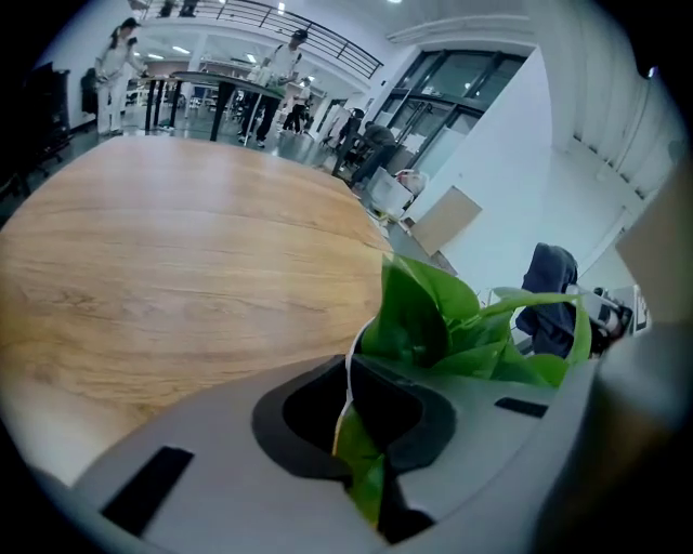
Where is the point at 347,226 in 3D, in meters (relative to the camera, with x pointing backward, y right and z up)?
(-0.438, 0.001, 0.136)

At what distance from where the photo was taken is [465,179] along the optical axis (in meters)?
1.93

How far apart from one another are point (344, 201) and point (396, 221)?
7.306ft

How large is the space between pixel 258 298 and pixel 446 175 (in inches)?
121.35

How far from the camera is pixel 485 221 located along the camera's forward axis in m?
1.80

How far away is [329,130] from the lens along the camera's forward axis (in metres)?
4.10

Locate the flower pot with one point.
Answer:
[350,377]

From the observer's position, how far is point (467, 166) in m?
1.87

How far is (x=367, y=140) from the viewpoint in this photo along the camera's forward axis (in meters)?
1.89

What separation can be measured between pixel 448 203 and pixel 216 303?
286.9cm

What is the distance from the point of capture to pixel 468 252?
2.04m

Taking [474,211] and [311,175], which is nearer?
[311,175]

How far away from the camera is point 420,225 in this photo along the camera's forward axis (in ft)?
8.24

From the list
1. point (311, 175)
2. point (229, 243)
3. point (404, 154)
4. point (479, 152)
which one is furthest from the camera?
point (404, 154)

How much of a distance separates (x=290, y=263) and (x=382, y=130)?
118.43 inches

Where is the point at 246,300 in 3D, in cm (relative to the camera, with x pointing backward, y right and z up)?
(-18.1, -12.2, -3.0)

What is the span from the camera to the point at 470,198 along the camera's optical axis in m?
1.92

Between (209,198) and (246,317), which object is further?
(209,198)
